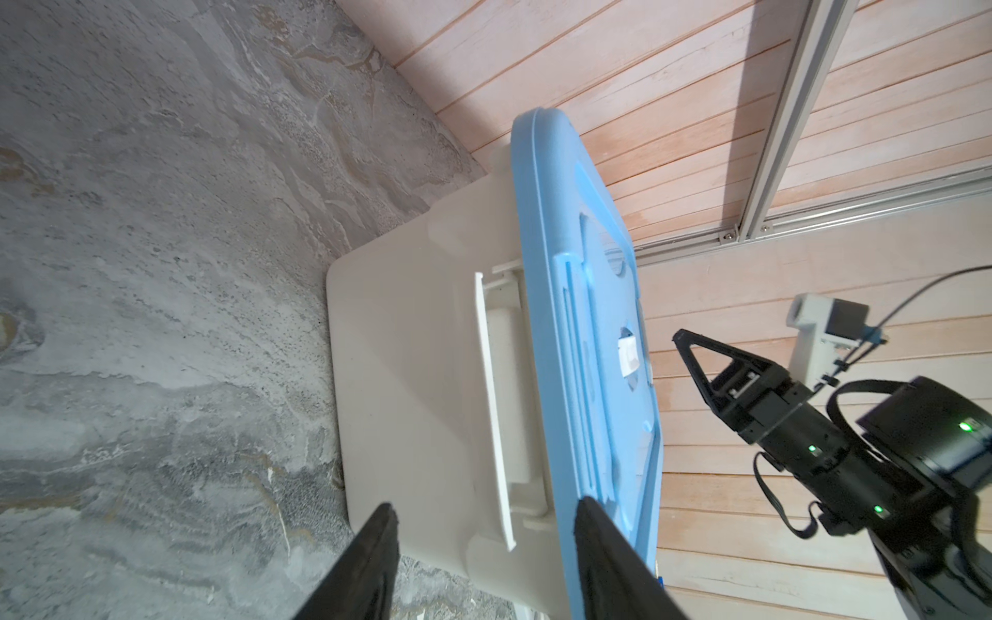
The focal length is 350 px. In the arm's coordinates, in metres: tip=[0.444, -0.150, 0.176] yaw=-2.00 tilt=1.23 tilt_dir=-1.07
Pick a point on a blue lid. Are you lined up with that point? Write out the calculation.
Blue lid: pixel (576, 345)
Where the gripper would land, going straight down: (196, 502)
Offset right in the picture ≈ 0.049 m
Offset up in the picture ≈ 0.057 m
Picture right, in the arm's axes = (cos(yaw), sin(yaw)) = (cos(-2.00), sin(-2.00)) = (-0.416, -0.909)
Picture up, in the arm's axes = (-sin(yaw), cos(yaw)) = (0.909, -0.416)
Move = offset right × picture right + offset up × picture up = 0.049 × (-0.416, -0.909) + 0.057 × (0.909, -0.416) = (0.031, -0.068) m
Target = tip + move = (0.444, -0.150) + (0.031, -0.068) = (0.475, -0.218) m
Length of the move = √(0.031² + (-0.068)²) = 0.075 m
Lined up (within 0.02 m)? 0.075 ≥ 0.02, so no
